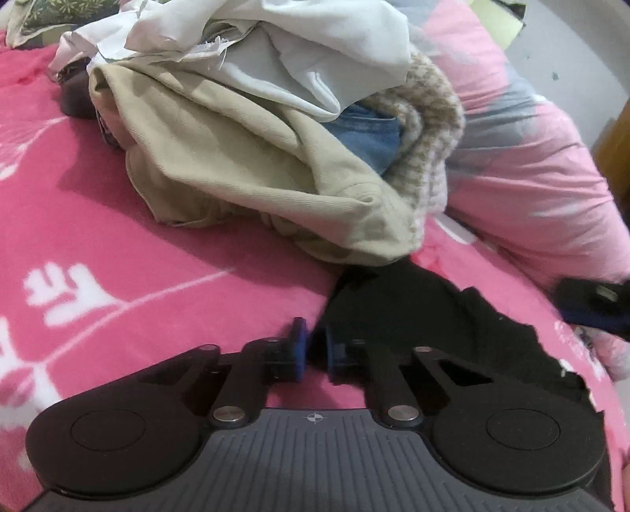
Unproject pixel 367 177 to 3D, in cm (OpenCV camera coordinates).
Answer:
(2.8, -4.4, 15.4)

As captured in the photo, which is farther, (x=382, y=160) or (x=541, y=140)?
(x=541, y=140)

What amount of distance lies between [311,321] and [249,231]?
0.248ft

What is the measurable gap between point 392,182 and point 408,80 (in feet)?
0.294

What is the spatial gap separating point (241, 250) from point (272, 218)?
0.112ft

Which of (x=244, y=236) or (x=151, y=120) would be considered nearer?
(x=151, y=120)

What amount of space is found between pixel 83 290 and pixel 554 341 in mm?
605

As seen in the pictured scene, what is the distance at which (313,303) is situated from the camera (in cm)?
18.1

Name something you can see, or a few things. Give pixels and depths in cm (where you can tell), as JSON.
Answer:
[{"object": "cream-and-tan checked knit sweater", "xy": [429, 130], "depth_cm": 21.2}, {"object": "white shirt", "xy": [315, 51], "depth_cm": 13.6}, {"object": "black garment", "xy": [414, 307]}, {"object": "beige garment", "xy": [244, 166], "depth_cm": 14.4}, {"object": "bright pink bedspread", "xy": [130, 244], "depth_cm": 13.4}]

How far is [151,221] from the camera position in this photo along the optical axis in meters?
0.154

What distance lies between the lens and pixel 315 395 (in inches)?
5.22

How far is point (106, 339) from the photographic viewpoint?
0.094m

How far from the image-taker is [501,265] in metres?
0.459

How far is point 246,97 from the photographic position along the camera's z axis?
0.138 metres

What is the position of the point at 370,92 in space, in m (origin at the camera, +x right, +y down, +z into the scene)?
(0.036, -0.110, 0.171)

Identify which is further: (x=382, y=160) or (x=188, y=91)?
(x=382, y=160)

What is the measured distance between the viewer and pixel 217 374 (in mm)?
84

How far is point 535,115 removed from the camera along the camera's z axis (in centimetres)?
31.6
